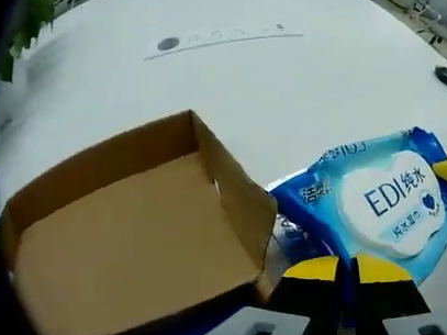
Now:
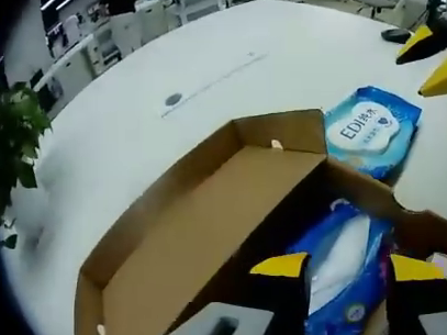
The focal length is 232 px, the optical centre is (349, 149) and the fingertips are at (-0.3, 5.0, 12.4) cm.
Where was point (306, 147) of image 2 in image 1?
[243, 234]
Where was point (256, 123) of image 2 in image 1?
[206, 140]
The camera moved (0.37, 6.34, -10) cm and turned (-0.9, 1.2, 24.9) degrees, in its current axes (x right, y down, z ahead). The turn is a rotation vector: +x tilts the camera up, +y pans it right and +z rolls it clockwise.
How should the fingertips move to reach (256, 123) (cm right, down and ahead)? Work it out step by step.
Same point in image 1: (206, 140)
Lens distortion: too large to triangulate
Depth ≈ 24.4 cm
Right of the camera ≈ -10.4 cm
Down from the camera ≈ -2.9 cm
Offset = (right, down, depth) - fingertips = (-10.4, -2.9, 24.4) - (-0.3, 5.0, 12.4) = (-10.1, -7.9, 12.0) cm
Is that point where the fingertips would close? no
